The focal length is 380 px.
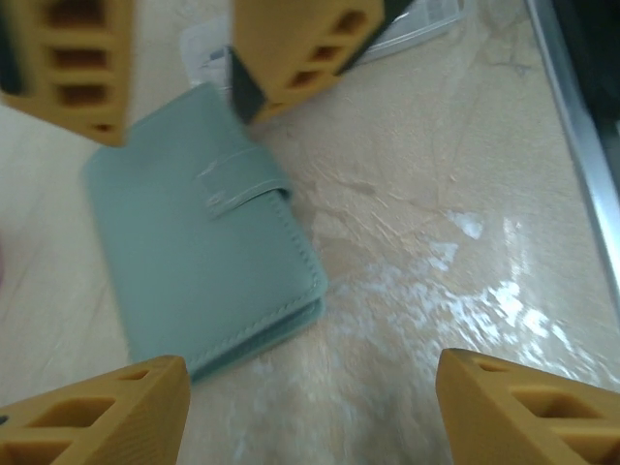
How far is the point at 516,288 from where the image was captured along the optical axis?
13.0 cm

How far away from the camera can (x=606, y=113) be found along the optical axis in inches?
5.78

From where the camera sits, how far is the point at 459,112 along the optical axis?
15.9 cm

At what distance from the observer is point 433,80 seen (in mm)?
168

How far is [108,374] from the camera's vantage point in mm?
81

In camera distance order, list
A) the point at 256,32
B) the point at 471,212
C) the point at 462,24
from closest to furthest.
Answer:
the point at 256,32, the point at 471,212, the point at 462,24

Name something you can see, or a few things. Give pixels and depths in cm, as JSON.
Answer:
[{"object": "flat teal stitched wallet", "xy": [204, 262], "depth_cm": 13.2}]

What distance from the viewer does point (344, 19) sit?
9.8 cm

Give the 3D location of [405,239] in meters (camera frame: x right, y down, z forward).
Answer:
(0.038, 0.004, 0.144)

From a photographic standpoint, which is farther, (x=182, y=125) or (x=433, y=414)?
(x=182, y=125)

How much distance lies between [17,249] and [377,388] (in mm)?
174

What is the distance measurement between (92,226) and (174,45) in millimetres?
109

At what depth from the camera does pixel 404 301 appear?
0.136m

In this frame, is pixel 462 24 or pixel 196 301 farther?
pixel 462 24

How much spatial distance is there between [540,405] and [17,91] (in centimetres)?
12.1

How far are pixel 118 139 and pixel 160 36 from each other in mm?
141

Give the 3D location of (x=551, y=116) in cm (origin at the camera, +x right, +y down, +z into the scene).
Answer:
(9.9, -4.6, 15.1)

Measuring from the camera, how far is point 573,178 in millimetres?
140
